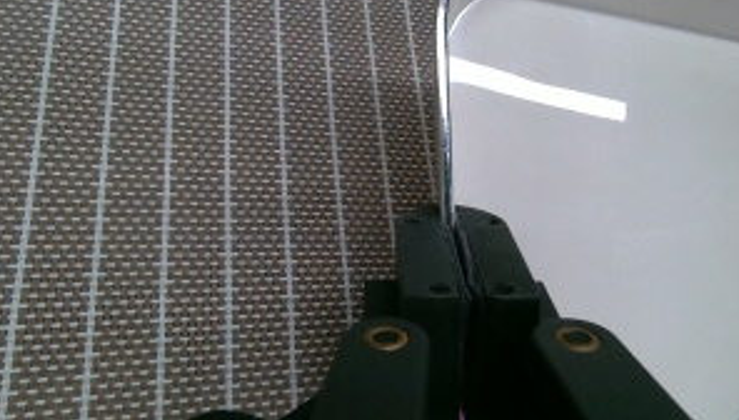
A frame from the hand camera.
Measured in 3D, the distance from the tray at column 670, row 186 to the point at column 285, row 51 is 110 millimeters.
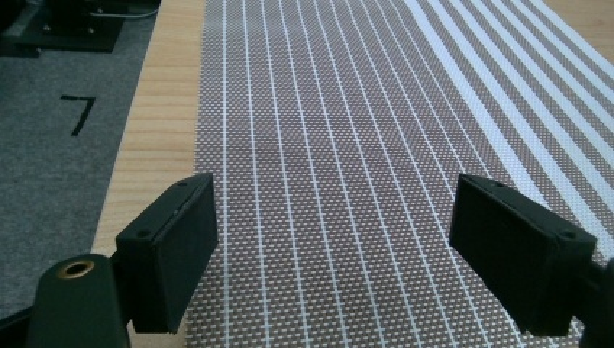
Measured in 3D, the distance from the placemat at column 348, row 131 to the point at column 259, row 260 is 78 millimeters.
